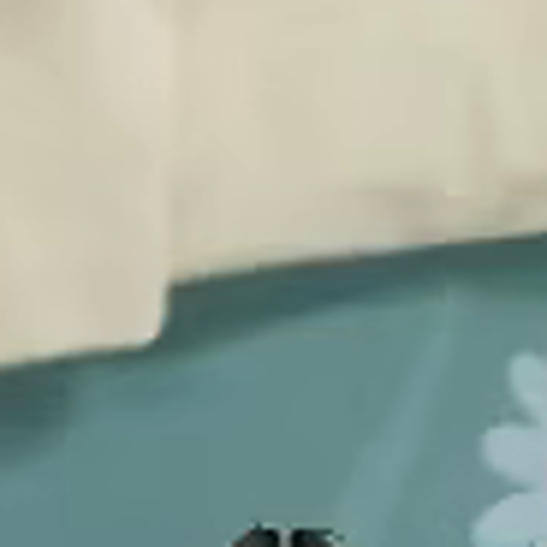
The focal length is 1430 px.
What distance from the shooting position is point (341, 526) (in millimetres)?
325

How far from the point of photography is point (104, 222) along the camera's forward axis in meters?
0.284

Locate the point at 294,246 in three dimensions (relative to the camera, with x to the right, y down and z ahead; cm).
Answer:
(0.5, -0.6, 31.1)

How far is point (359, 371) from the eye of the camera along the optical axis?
1.066ft

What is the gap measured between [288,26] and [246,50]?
1.2 cm

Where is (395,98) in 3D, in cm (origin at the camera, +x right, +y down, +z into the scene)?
(2.7, -3.9, 32.5)

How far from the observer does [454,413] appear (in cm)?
34.4

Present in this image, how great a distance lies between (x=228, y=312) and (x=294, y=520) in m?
0.051

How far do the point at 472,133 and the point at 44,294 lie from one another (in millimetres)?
117

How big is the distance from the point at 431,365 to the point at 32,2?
128 mm

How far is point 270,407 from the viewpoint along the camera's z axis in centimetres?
31.1

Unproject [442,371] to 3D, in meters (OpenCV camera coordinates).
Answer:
(0.040, 0.023, 0.340)

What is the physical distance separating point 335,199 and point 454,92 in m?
0.043

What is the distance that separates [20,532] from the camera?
0.278 meters

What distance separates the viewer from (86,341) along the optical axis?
11.15 inches

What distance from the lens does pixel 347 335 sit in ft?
1.056

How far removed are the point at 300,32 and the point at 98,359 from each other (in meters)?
0.083

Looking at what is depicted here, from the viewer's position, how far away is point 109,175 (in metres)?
0.284
